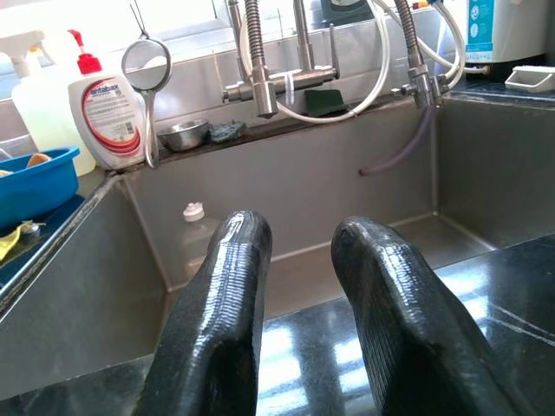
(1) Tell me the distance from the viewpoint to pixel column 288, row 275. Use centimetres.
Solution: 58.7
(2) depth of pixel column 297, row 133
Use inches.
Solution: 21.6
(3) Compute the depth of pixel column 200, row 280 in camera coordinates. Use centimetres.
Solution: 6.6
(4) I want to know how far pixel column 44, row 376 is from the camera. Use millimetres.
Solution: 235
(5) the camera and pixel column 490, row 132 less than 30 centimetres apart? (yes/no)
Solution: No.
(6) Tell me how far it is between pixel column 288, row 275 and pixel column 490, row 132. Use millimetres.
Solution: 371
